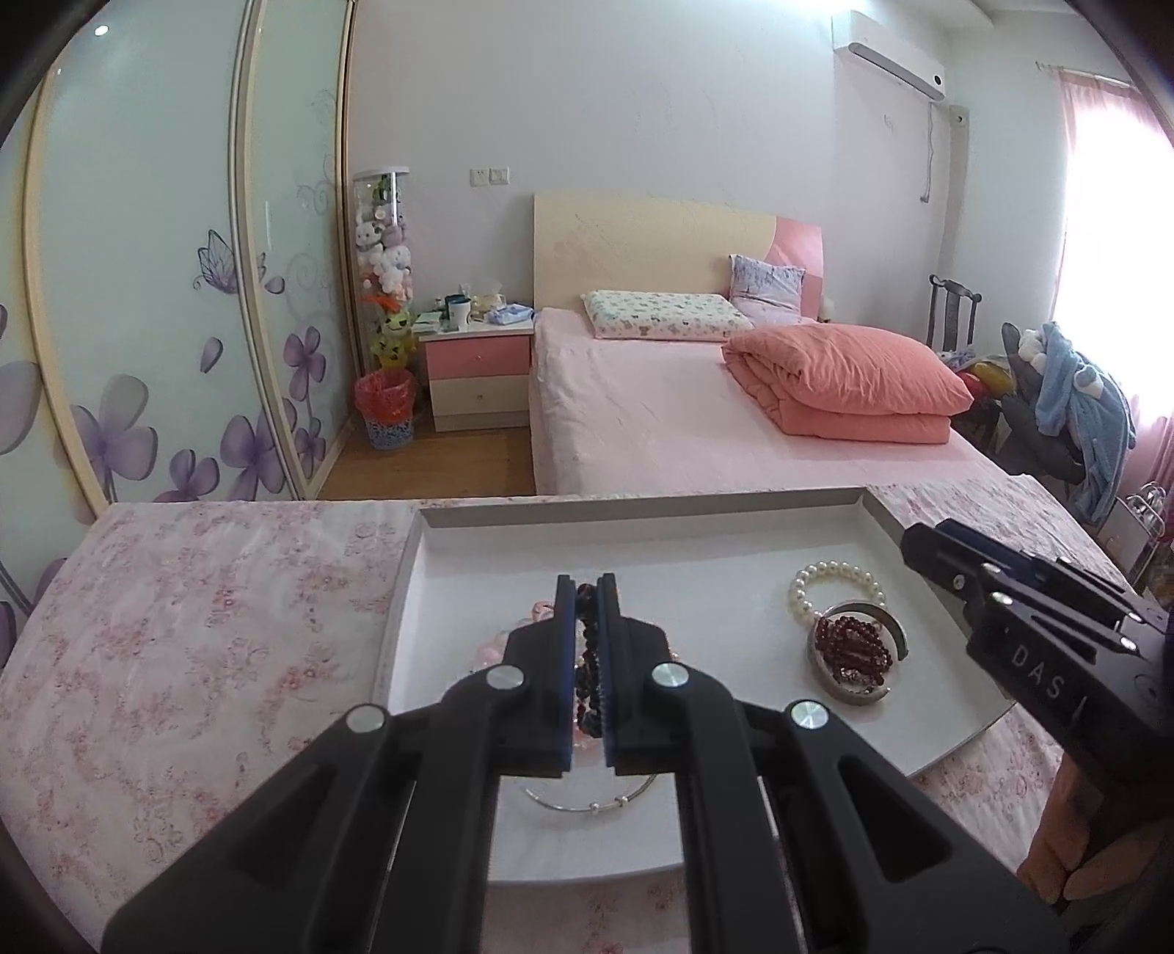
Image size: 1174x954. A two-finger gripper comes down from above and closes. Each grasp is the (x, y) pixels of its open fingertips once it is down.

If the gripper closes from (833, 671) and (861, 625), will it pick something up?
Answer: No

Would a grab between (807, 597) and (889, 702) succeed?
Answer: No

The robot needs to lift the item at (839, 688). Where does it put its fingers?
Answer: [[793, 666], [914, 652]]

